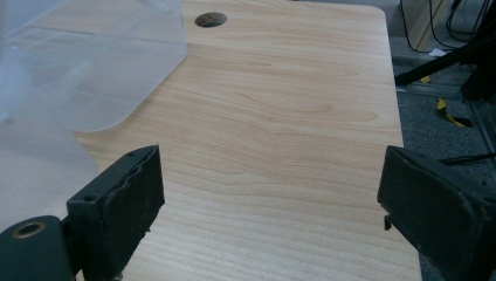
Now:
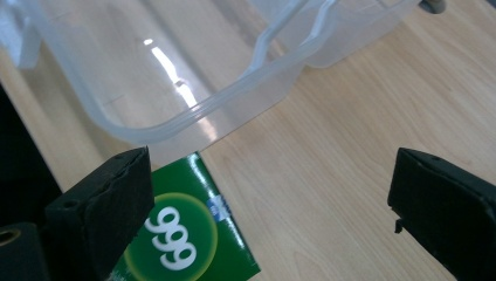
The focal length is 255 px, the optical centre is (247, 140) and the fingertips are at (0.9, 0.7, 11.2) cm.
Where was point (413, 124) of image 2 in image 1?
[254, 112]
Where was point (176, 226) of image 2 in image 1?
out of view
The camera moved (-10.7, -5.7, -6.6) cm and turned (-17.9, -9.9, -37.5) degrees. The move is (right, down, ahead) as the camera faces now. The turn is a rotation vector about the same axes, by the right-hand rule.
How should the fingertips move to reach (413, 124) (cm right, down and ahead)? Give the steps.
In image 1: (254, 112)
Lens distortion: small
With the camera's turn undone = (254, 112) rotated by (17.9, 9.9, 37.5) degrees = (343, 56)
Disparity in x = 343 − 413 = -70 px
Pixels from centre = 343 − 247 = 96 px
Depth = (focal length × move right − pixels from centre × move ahead) ÷ disparity = (255 × (-10.7) − 96 × (-6.6)) ÷ (-70) = (-2728.5 − (-633.6)) ÷ (-70) = -2094.9 ÷ (-70) = 29.9 cm
Right of the camera ≈ 19.6 cm
Down from the camera ≈ -1.8 cm
From the fingertips = (right, down, depth) − fingertips = (19.6, -1.8, 29.9) − (0.9, 0.7, 11.2) = (18.7, -2.5, 18.7) cm
If I closed now, would that point be between the fingertips? no
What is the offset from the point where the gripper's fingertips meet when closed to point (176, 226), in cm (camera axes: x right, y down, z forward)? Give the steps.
In image 1: out of view, so can't triangulate
Depth ≈ 15.2 cm
Right of the camera = (x − centre x) × depth ÷ focal length = (176 − 247) × 15.2 ÷ 255 = -4.2 cm
Down from the camera = (y − centre y) × depth ÷ focal length = (226 − 140) × 15.2 ÷ 255 = 5.1 cm
From the fingertips = (right, down, depth) − fingertips = (-4.2, 5.1, 15.2) − (0.9, 0.7, 11.2) = (-5.1, 4.4, 4.0) cm
If I closed now, would that point be between the fingertips? no
